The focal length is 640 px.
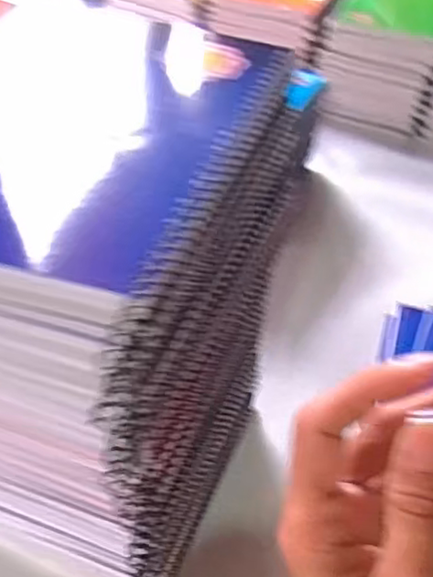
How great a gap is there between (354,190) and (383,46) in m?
0.199

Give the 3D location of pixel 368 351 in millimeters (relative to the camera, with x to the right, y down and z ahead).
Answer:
(143, 62, 607)

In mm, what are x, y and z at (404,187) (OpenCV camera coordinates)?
(235, -120, 845)

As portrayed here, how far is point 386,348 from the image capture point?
61.5 cm

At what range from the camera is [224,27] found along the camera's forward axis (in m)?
0.957

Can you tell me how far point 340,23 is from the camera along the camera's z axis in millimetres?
901

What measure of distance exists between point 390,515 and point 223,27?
2.849 feet

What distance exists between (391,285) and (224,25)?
1.524ft

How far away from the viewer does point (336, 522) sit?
7.62 inches

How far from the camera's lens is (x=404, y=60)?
0.882 m

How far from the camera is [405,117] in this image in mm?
898

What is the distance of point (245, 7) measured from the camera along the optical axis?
941mm

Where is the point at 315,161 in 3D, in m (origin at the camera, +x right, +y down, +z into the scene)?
(0.123, -0.152, 0.850)

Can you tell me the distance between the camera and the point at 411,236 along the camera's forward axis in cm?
77.5

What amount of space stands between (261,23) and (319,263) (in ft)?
1.312

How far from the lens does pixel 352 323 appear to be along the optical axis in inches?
25.25
